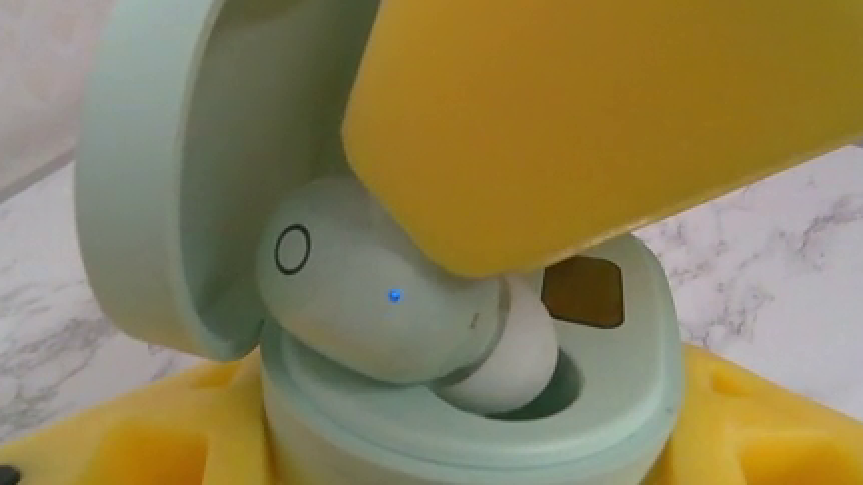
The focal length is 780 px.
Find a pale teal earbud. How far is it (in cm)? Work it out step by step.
Position in the image: (351, 287)
Opposite edges: (266, 224), (542, 389)
Apparent size = √((542 − 266)² + (389 − 224)²) = 322 px
Real size ≈ 2.7 cm
Distance = focal length × real size ÷ apparent size = 780 × 2.7 ÷ 322 = 6.5 cm
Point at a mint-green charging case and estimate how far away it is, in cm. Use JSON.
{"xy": [239, 23], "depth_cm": 7.9}
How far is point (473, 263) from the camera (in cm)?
5.6
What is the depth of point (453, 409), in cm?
6.1
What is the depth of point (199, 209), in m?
0.076
